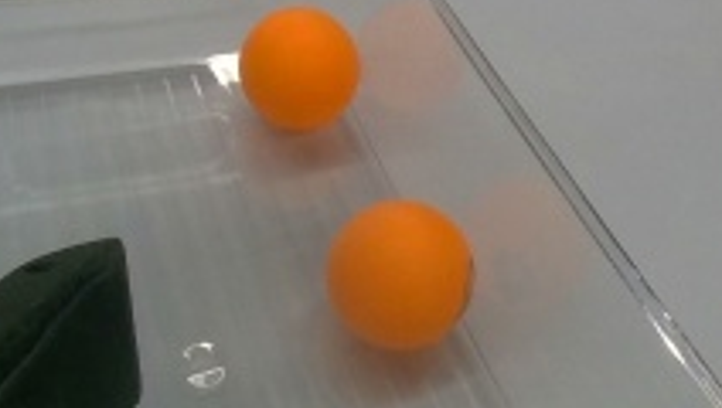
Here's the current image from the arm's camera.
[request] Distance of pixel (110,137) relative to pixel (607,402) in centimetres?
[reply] about 17.9 cm
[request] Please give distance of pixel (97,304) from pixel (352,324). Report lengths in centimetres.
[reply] about 12.1 cm
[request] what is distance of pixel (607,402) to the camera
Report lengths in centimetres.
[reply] about 21.4 cm
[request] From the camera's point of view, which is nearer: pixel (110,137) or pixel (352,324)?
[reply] pixel (352,324)
